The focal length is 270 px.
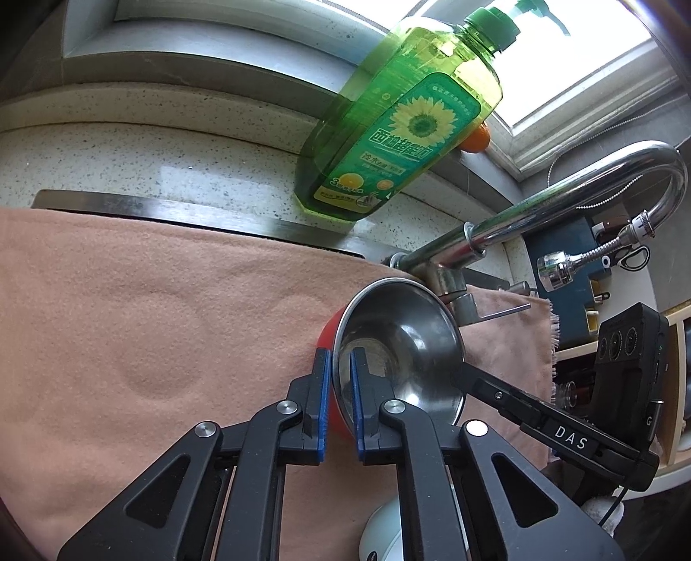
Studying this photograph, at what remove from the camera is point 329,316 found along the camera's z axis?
0.177m

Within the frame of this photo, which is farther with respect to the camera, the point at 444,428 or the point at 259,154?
the point at 259,154

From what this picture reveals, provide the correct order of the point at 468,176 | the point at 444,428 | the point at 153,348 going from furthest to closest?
the point at 468,176 → the point at 153,348 → the point at 444,428

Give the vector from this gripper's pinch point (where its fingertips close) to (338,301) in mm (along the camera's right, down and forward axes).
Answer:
(-1, -24, 53)

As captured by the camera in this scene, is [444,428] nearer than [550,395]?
Yes

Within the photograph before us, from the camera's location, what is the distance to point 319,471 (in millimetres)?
136

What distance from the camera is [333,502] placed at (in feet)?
0.432

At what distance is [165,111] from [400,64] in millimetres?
204

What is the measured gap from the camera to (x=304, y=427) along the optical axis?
0.071 m

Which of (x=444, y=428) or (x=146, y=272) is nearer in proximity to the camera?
(x=444, y=428)

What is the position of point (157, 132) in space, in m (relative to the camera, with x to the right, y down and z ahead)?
(-0.173, -0.145, 0.175)

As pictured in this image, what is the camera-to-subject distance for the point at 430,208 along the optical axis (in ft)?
1.126

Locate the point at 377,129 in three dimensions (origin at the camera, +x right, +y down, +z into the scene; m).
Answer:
(0.024, -0.100, 0.148)

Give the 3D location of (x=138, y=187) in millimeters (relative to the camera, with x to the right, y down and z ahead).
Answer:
(-164, -80, 158)

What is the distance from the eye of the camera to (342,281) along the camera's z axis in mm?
191

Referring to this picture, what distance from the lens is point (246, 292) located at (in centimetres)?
15.3

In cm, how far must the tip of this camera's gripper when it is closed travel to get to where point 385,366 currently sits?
5.7

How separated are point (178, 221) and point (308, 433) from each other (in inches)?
6.78

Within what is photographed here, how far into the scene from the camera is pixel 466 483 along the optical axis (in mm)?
50

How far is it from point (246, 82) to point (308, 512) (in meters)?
0.327

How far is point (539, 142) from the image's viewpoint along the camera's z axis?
0.365 metres

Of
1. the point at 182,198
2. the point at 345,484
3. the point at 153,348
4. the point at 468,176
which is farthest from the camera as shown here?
the point at 468,176

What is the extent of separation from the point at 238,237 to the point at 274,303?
1.91 inches

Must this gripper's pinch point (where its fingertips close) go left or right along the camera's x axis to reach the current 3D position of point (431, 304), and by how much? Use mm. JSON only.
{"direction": "right", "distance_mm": 57}

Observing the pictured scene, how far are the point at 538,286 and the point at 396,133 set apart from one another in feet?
1.424

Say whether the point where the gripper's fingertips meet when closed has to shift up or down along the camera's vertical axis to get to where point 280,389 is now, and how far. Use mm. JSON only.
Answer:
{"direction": "down", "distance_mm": 25}

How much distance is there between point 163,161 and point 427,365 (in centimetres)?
26.5
